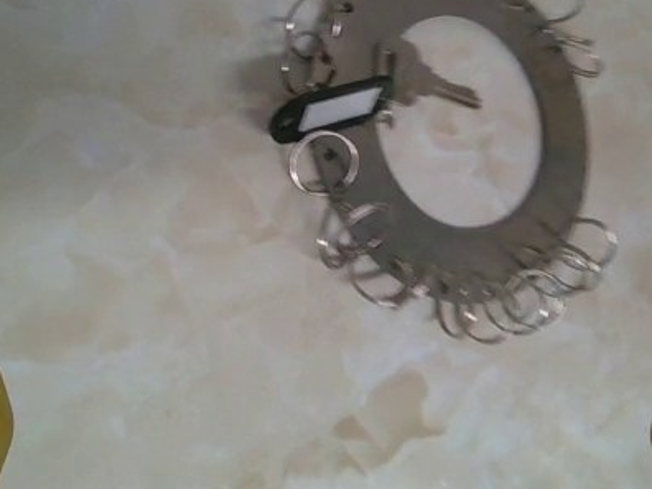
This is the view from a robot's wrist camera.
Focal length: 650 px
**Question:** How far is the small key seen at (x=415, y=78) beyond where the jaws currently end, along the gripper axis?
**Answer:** About 16.9cm.

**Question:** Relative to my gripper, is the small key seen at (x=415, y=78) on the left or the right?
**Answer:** Right.

